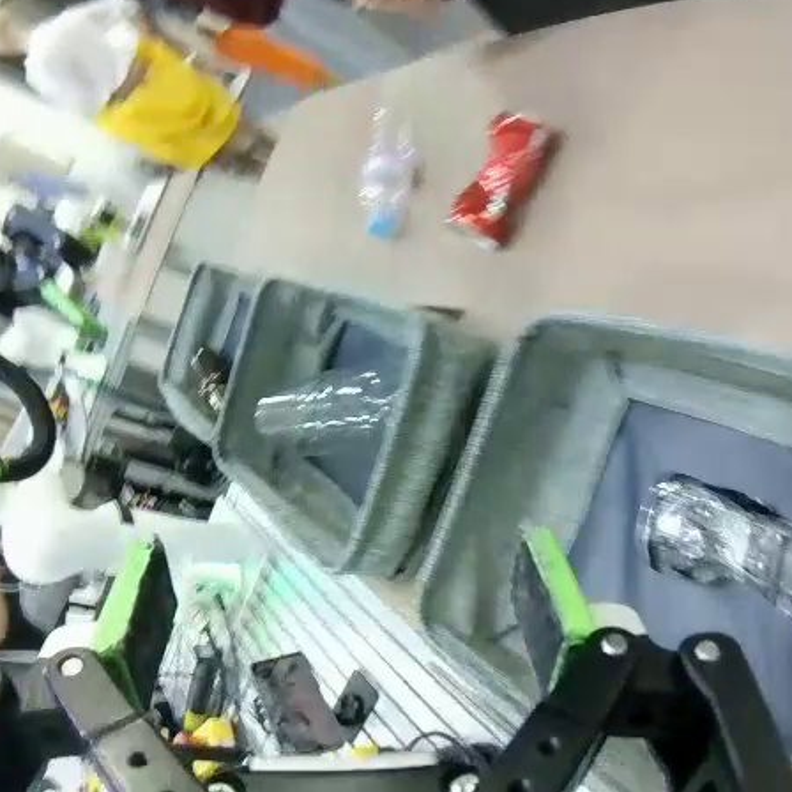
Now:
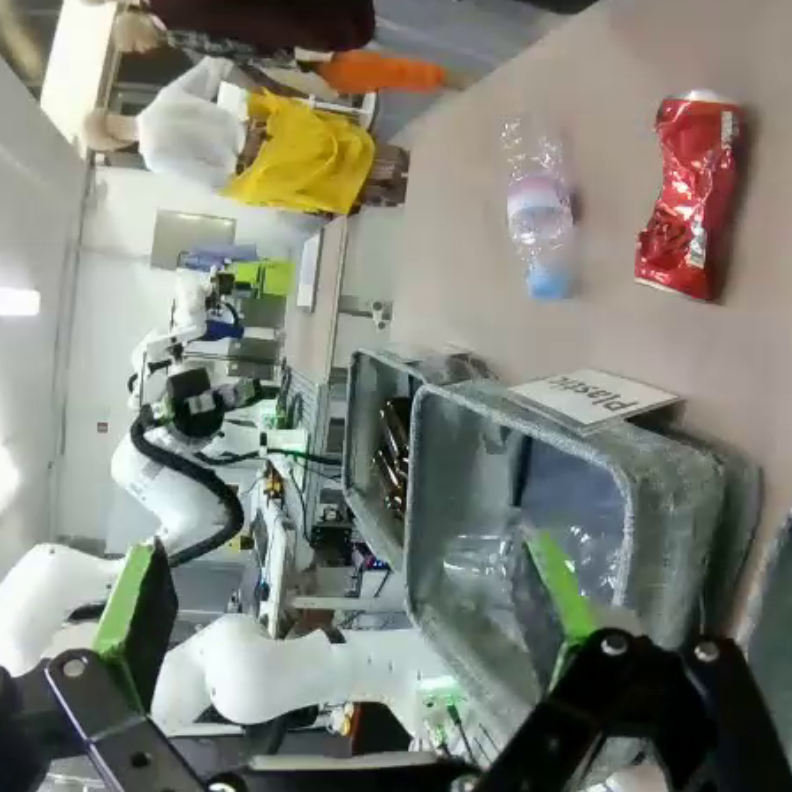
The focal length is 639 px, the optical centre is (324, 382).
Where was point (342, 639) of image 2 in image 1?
[130, 519]
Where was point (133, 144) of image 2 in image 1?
[20, 55]
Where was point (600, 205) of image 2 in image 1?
[435, 179]
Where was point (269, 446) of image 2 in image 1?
[67, 365]
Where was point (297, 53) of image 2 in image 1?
[201, 16]
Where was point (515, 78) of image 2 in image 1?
[396, 80]
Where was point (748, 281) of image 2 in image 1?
[527, 236]
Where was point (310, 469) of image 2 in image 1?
[101, 398]
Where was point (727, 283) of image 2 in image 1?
[515, 236]
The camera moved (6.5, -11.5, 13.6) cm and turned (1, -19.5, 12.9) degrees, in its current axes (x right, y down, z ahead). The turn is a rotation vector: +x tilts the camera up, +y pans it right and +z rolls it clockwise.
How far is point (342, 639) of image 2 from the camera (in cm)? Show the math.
In image 1: (130, 519)
Lens distortion: too large to triangulate
Depth ≈ 88.5 cm
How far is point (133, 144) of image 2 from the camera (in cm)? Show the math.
In image 1: (20, 55)
Lens distortion: too large to triangulate
Depth ≈ 229.8 cm
